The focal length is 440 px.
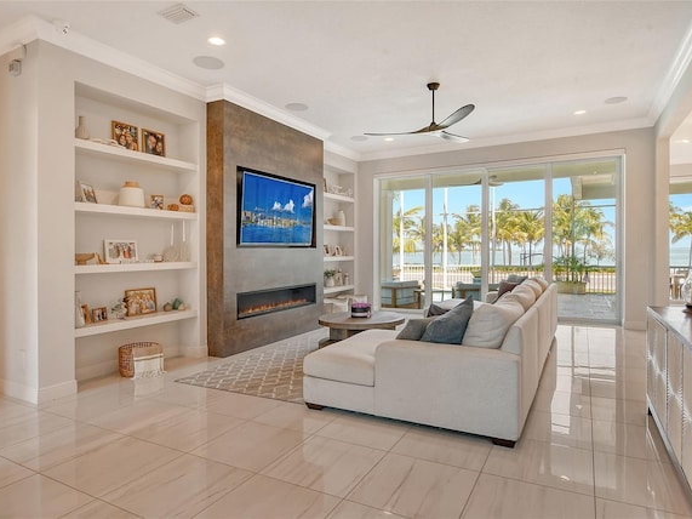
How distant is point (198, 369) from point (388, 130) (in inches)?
172

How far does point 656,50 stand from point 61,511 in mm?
5555

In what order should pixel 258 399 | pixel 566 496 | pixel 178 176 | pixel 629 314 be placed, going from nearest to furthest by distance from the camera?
pixel 566 496
pixel 258 399
pixel 178 176
pixel 629 314

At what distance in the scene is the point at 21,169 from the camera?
3651mm

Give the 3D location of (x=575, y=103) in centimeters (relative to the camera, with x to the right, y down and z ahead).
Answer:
(290, -197, 555)

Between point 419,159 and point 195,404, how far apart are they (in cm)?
591

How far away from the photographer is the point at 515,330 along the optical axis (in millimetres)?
2689

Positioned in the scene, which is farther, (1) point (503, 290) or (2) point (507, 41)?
(1) point (503, 290)

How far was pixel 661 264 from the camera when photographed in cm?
604

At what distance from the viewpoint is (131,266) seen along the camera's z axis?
4.27 metres

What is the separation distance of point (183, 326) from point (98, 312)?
3.50 ft

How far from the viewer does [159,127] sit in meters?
4.93

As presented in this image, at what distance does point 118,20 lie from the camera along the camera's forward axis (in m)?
3.53

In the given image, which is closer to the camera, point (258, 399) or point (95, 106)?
point (258, 399)

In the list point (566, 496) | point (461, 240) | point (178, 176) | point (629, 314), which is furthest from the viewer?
point (461, 240)

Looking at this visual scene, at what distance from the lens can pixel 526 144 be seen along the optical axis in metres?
7.05

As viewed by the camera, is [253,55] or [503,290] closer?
[253,55]

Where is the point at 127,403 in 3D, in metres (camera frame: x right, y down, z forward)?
(-1.72, 1.13, 3.51)

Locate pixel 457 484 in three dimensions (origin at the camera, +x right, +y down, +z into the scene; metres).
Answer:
(0.57, 1.14, 2.24)

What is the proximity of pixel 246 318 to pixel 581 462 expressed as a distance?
3.84 metres

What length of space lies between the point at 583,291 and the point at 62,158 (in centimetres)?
709

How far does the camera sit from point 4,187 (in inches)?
149

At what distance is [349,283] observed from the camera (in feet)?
27.6
